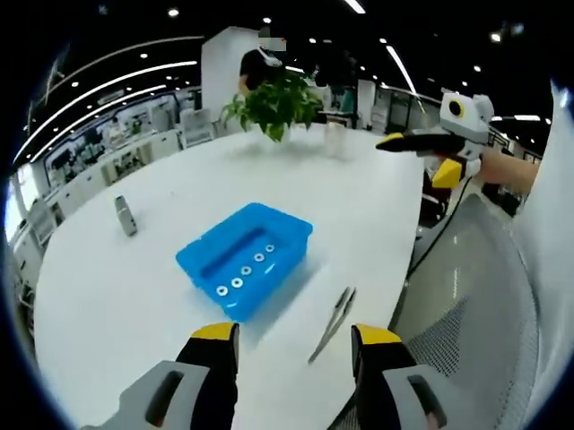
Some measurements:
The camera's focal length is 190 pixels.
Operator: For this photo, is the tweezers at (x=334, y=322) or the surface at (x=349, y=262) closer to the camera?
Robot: The tweezers at (x=334, y=322).
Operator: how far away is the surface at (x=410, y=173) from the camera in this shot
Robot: About 67.0 centimetres.
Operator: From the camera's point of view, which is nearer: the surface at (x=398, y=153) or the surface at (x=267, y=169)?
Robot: The surface at (x=267, y=169).
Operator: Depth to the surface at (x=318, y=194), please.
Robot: About 45.7 centimetres.
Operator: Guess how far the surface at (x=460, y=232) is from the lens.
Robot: About 23.2 centimetres.
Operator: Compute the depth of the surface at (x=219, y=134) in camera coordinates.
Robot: About 245.7 centimetres.
